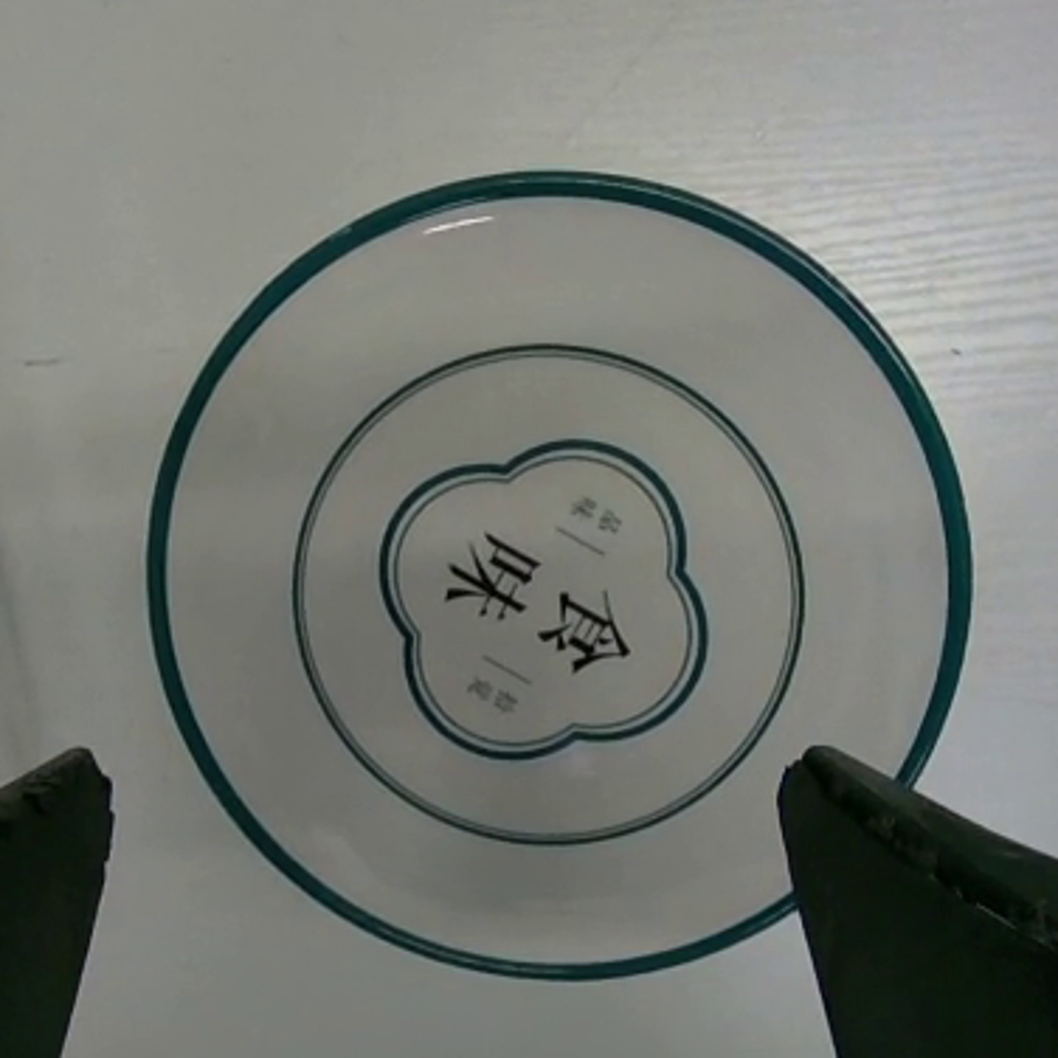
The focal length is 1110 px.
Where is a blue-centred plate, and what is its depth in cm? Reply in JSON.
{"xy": [564, 519], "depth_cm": 24.9}
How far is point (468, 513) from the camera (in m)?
0.252
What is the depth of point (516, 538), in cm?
25.1
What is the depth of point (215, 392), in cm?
24.9
